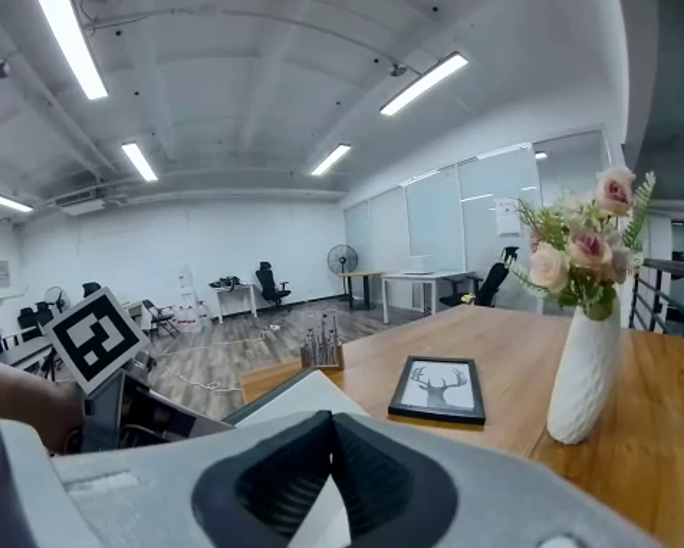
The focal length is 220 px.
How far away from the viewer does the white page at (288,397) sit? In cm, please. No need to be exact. 23
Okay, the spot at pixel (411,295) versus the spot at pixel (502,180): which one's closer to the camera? spot at pixel (502,180)
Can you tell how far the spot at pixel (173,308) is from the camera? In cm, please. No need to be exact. 374
